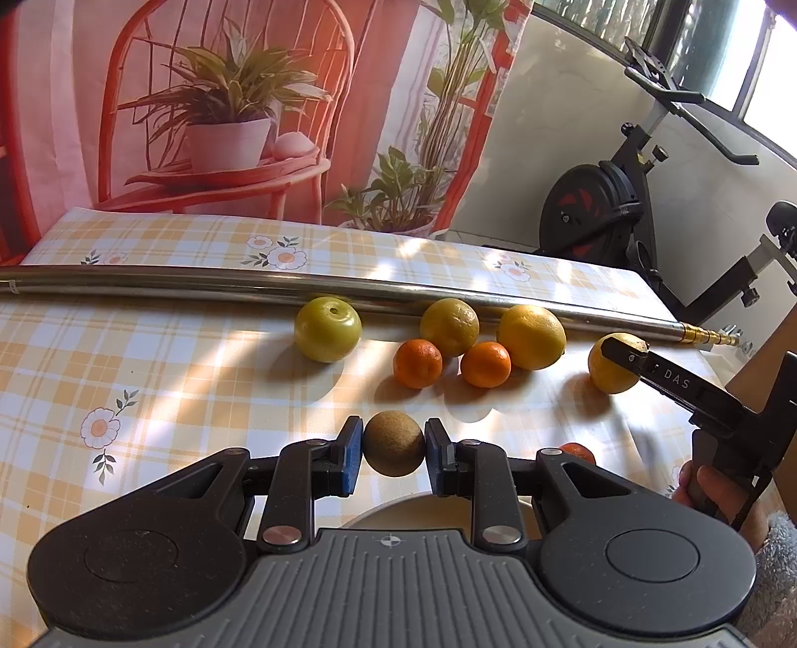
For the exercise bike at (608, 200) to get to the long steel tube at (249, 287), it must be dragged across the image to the left.
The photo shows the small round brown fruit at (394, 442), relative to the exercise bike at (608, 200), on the left.
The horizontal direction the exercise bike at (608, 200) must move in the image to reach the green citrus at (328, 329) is left.
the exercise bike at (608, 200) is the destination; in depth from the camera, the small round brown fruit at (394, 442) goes farther
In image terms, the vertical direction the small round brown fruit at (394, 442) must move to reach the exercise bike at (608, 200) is up.
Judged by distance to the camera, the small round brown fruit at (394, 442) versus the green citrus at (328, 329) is closer.
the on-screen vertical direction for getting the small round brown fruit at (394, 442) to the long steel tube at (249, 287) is up
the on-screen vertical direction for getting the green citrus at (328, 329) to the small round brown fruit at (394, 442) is down
